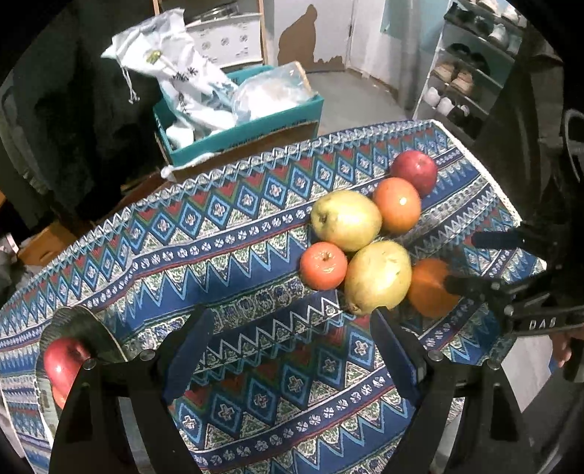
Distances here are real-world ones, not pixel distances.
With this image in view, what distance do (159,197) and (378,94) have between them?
155.0 cm

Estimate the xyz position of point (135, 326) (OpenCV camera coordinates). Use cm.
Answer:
(-16.0, 8.9, 17.9)

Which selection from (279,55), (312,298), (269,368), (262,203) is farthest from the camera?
(279,55)

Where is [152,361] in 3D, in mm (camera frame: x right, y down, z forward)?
(-52, 46, 63)

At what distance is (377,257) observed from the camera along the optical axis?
190mm

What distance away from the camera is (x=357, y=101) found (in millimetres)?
1151

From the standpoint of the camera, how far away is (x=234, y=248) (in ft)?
0.789

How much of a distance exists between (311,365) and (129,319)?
196mm

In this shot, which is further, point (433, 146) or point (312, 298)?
point (433, 146)

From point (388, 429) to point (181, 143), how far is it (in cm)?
56.7

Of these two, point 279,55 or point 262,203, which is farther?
point 279,55

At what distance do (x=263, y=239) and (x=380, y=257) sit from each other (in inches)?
5.02

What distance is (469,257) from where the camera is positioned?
0.252 metres

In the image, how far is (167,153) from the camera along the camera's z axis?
0.382 m

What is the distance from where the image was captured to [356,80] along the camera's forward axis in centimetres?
135.3

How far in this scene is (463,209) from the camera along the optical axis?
288mm

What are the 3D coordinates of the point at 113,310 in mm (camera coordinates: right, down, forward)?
(-211, 84, 196)

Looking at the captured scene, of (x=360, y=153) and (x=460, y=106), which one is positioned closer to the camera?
(x=360, y=153)

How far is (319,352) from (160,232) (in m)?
0.211

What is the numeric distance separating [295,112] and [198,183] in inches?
11.02

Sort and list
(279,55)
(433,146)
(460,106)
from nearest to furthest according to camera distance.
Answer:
(433,146) → (460,106) → (279,55)

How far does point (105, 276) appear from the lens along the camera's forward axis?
0.214 metres

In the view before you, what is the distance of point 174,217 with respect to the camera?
24.4cm
